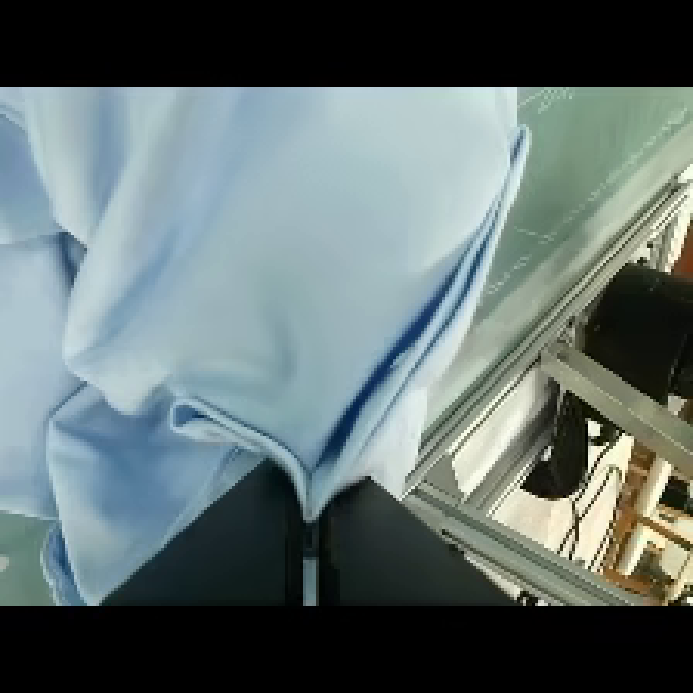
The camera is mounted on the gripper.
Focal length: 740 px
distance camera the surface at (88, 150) 192 mm
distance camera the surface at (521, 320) 525 mm
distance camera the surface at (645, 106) 563 mm
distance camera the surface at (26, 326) 217 mm
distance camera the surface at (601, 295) 594 mm
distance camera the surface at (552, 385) 615 mm
